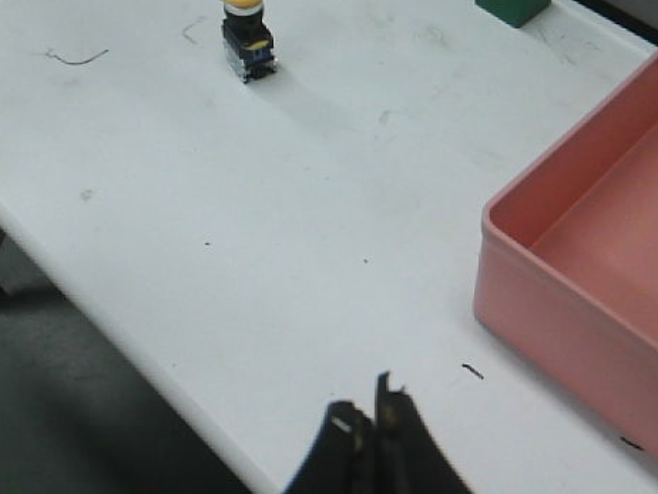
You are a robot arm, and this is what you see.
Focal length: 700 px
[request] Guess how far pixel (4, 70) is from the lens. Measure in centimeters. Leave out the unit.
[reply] 56.5
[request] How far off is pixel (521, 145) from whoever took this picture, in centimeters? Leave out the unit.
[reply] 52.6
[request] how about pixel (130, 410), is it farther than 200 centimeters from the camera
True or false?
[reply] false
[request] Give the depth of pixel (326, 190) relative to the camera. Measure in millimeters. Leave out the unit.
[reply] 504
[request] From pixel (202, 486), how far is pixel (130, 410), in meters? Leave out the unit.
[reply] 0.185
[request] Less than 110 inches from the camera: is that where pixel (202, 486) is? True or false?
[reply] true
